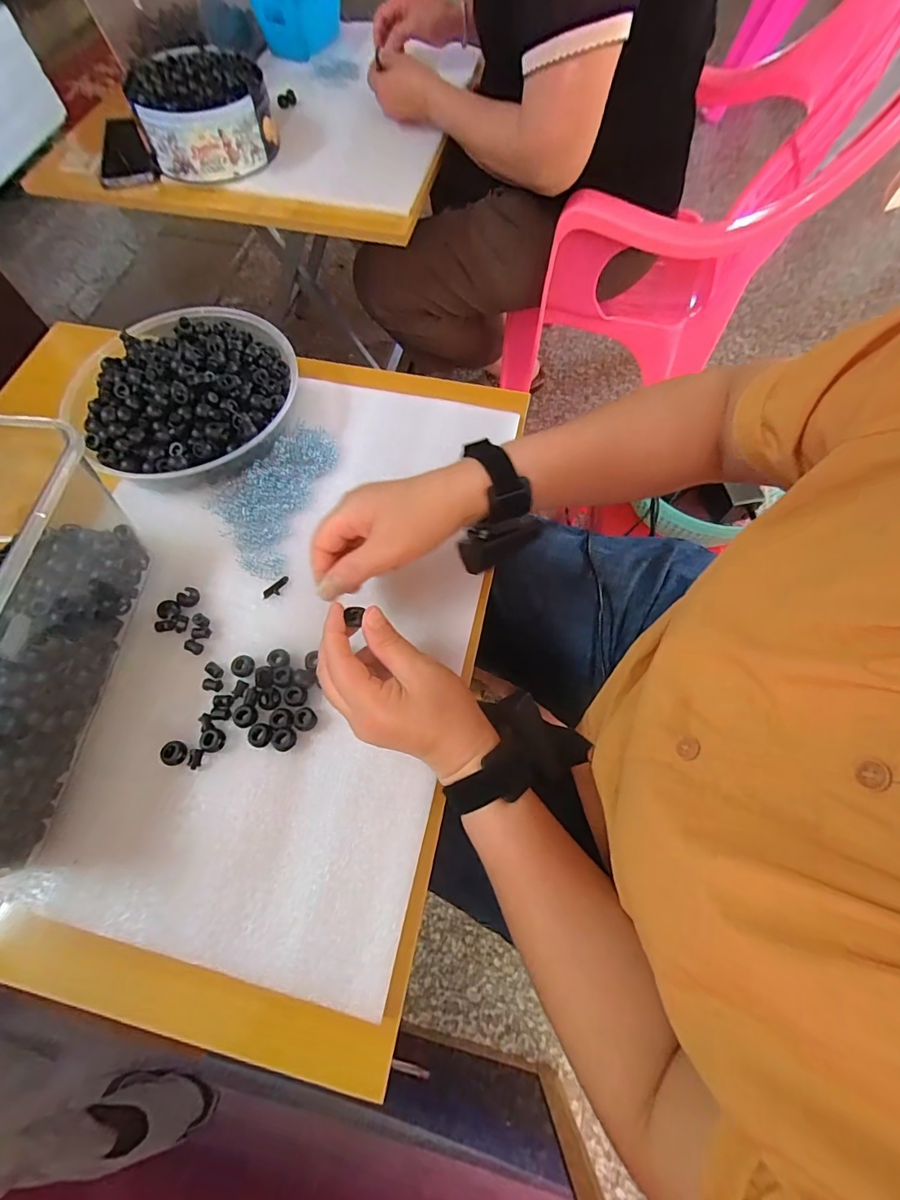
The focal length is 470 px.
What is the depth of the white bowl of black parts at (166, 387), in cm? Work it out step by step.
Opposite edges: (63, 397), (295, 397)
True size ~ 23.7 cm
Apparent size = 295 - 63 = 232 px
Distance from the camera = focal length * true size / apparent size = 470 * 23.7 / 232 = 48.0 cm
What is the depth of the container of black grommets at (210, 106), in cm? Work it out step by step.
Opposite edges: (127, 100), (270, 101)
True size ~ 20.4 cm
Apparent size = sqrt((270 - 127)**2 + (101 - 100)**2) = 143 px
Distance from the camera = focal length * true size / apparent size = 470 * 20.4 / 143 = 67.0 cm
